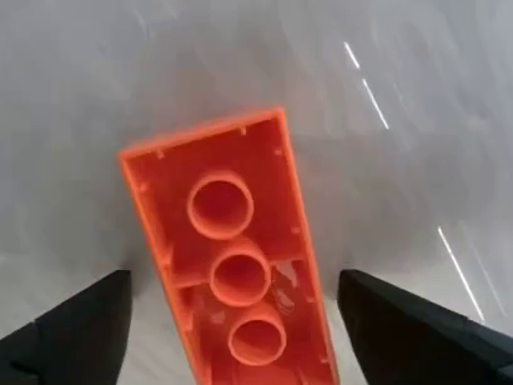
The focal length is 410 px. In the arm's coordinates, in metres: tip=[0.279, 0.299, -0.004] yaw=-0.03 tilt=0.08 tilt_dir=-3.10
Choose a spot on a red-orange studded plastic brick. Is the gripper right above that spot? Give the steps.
Red-orange studded plastic brick: at (231, 260)
Spot straight below the gripper: (247, 290)
Error right in the image: about -0.004 m
Error up in the image: about 0.013 m
Image right, in the arm's axes = (cos(yaw), sin(yaw)) = (cos(-0.03), sin(-0.03)) = (1.000, -0.030)
Image up, in the arm's axes = (-sin(yaw), cos(yaw)) = (0.030, 1.000)
Move = error right * image right + error up * image up = -0.004 * (1.000, -0.030) + 0.013 * (0.030, 1.000) = (-0.004, 0.013) m
New position = tip + move = (0.279, 0.299) + (-0.004, 0.013) = (0.275, 0.312) m
Length of the move = sqrt((-0.004)^2 + 0.013^2) = 0.014 m
Lined up (within 0.02 m)? 0.014 < 0.02, so yes
